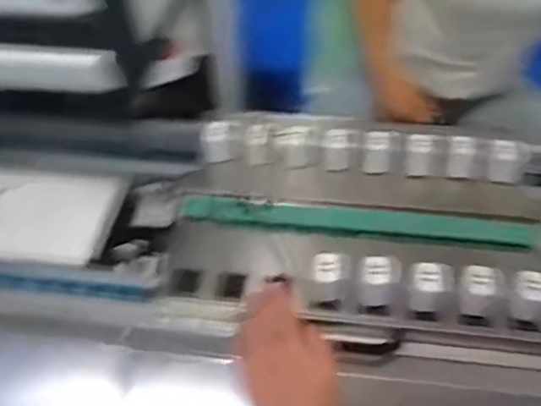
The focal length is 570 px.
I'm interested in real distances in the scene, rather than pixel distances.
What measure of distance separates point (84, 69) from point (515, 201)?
617mm

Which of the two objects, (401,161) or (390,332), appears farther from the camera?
(401,161)

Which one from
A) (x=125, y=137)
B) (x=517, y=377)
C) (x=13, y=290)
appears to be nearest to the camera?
(x=517, y=377)

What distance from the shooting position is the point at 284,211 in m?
0.801

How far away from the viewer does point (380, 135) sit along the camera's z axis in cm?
81.8

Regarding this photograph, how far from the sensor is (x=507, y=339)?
676mm

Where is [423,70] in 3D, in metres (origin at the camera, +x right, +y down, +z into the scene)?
(0.281, -0.244, 1.042)

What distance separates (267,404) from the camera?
0.636 metres

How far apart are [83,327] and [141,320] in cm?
7.1

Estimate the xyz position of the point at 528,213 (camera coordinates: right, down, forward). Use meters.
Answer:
(0.377, 0.015, 0.824)

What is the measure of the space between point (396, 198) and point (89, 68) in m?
0.467

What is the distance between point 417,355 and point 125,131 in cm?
59.7

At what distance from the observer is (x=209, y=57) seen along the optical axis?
3.363ft

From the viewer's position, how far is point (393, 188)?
847 mm

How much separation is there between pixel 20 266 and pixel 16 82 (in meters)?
0.269

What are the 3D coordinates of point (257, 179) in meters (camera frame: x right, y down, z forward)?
(-0.020, -0.036, 0.878)

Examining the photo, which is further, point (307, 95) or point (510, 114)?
point (307, 95)

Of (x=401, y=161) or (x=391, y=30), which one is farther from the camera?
(x=391, y=30)

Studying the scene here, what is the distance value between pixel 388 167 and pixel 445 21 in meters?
0.310

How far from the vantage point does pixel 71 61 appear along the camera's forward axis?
66.0cm

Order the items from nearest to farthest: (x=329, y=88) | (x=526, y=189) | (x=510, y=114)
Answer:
(x=526, y=189)
(x=510, y=114)
(x=329, y=88)

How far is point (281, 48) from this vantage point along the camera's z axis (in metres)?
1.529

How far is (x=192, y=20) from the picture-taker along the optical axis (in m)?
0.923
